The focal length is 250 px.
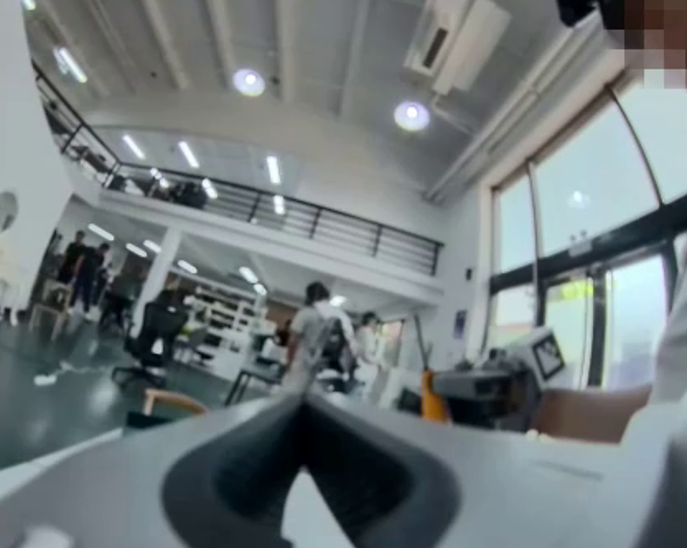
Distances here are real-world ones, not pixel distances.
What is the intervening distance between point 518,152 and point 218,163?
7446mm

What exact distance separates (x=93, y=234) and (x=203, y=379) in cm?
605.3

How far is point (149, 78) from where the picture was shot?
4074 millimetres

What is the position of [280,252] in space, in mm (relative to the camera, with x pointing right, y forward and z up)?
(-1066, 4140, 372)

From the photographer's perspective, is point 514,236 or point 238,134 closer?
point 514,236

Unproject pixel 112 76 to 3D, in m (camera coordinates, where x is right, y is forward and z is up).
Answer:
(-5.773, 3.688, 5.341)

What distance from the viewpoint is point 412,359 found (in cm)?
480.0

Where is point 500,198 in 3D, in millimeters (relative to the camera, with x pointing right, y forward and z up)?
(2746, 3993, 1287)

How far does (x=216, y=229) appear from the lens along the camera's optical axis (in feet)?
13.179

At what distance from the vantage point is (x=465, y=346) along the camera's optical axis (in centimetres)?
340.6

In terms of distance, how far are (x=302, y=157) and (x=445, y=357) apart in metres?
4.622

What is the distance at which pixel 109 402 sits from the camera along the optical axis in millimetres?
1420

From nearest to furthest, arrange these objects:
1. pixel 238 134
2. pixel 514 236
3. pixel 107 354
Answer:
pixel 107 354 < pixel 514 236 < pixel 238 134

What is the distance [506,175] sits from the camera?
12.168ft

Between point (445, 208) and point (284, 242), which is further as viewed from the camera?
point (445, 208)

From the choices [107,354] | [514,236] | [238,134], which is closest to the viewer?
[107,354]

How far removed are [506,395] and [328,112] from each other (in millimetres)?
6263

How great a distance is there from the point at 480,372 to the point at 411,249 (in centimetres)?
475.8

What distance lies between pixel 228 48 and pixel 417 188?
5.043 meters

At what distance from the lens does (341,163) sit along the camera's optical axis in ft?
16.243

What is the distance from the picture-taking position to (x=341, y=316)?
1.860 m

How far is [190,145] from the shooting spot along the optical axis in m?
5.865

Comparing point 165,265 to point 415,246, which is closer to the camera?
point 165,265
